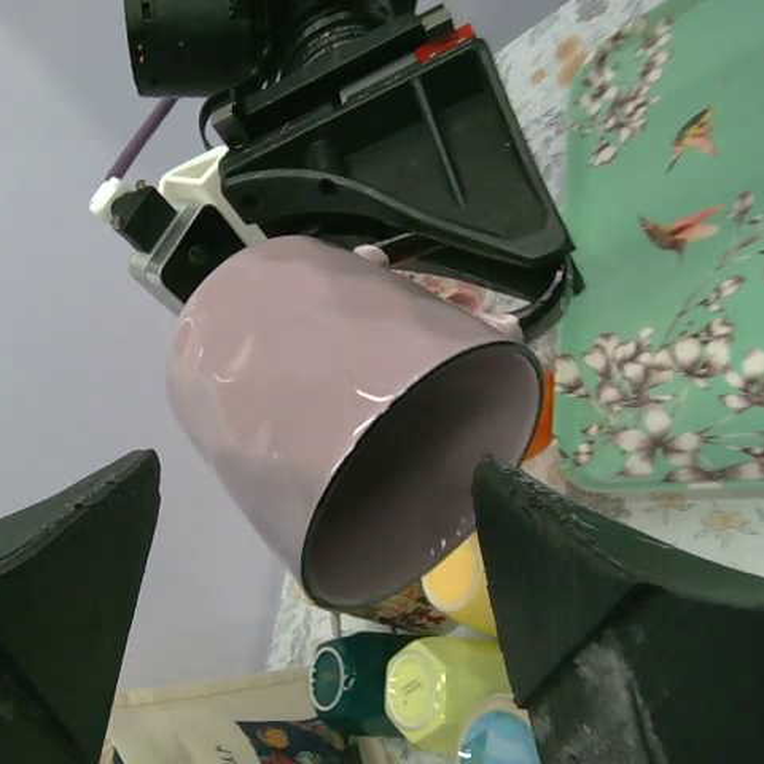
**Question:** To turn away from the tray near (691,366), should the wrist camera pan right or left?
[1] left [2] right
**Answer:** [1] left

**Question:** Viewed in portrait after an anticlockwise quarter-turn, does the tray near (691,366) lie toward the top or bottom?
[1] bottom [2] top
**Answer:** [2] top

